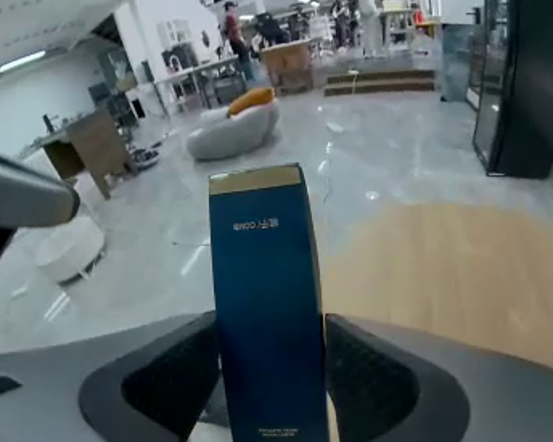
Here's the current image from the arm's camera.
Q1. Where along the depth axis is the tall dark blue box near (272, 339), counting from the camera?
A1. 0.1 m

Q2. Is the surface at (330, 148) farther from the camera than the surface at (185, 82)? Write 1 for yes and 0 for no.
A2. 0

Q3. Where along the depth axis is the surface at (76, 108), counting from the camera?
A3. 4.7 m

